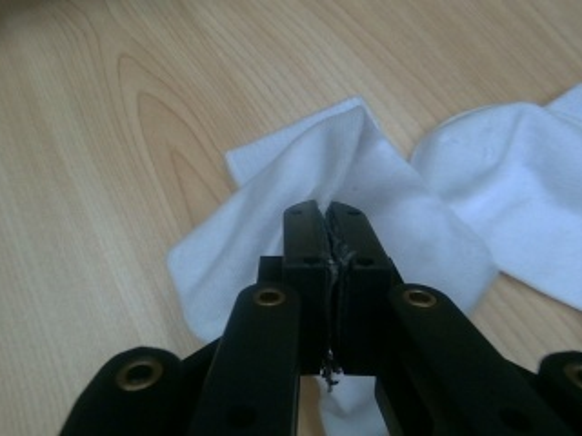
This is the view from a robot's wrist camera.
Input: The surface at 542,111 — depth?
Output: It's roughly 170 millimetres from the lens.
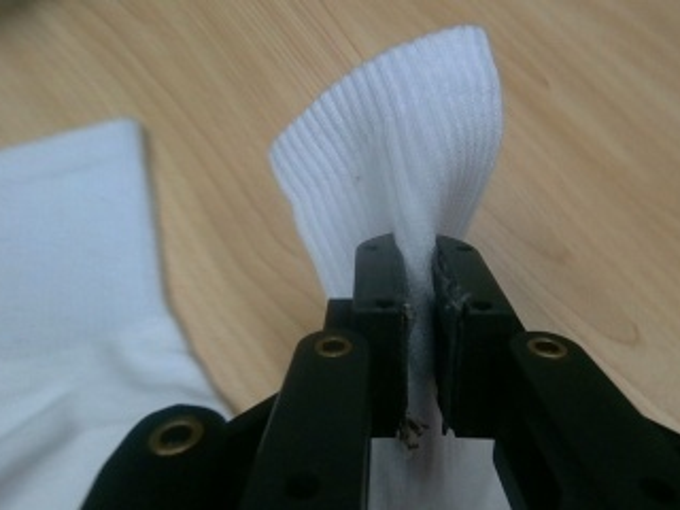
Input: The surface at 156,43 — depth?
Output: It's roughly 243 millimetres from the lens.
